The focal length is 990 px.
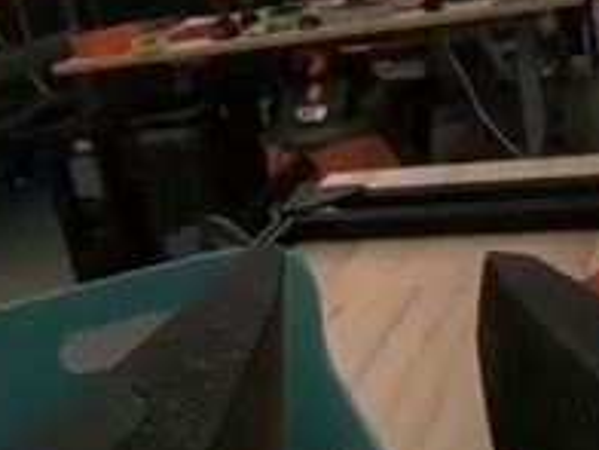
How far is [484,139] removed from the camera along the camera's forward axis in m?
3.33

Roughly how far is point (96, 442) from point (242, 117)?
3426 mm

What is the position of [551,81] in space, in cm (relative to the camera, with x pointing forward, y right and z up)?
(322.4, 83.1, 47.7)

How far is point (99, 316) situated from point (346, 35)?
9.049 ft

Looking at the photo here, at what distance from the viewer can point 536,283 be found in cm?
9.5

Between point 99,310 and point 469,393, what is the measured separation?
0.22m

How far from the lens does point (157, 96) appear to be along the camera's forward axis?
11.812 feet

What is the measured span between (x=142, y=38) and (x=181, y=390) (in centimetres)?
368.6

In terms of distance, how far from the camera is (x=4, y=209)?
15.260ft

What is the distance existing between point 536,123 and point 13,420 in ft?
9.48

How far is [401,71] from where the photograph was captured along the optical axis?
344.5 centimetres

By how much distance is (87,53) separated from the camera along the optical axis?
11.907 feet

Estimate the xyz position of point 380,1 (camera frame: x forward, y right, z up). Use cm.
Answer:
(341.1, 28.4, 78.5)

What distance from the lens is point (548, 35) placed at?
3.18 metres

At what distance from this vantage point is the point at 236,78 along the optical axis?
11.513ft

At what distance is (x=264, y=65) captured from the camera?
3.47 m

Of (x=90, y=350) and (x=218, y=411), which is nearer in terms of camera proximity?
(x=218, y=411)

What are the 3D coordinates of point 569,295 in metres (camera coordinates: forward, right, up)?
(0.092, 0.025, -0.006)

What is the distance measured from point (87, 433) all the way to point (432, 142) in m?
3.34
